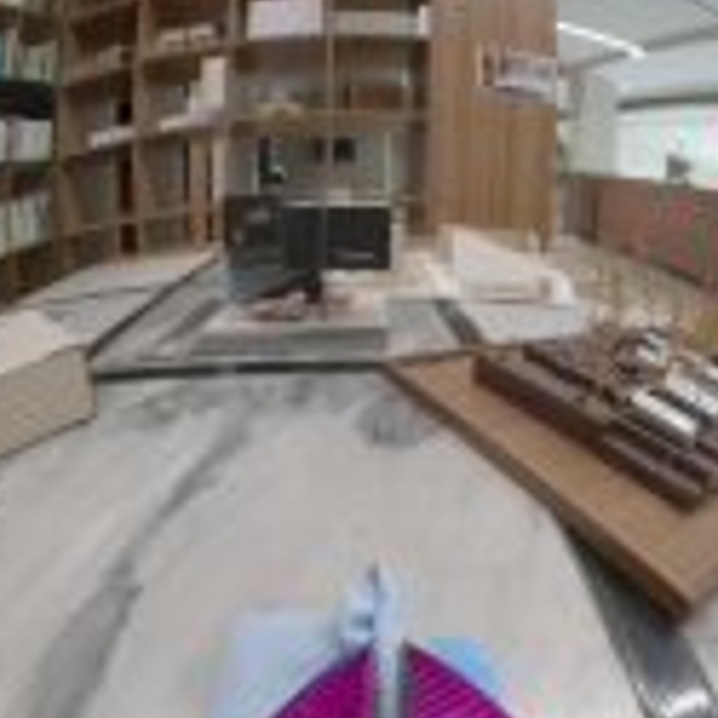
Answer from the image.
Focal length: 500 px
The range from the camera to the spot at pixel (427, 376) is 57.9 cm.
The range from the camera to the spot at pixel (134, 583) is 27.9 cm.
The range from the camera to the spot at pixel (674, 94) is 526.6 cm.
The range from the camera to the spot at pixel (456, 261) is 114.7 cm.
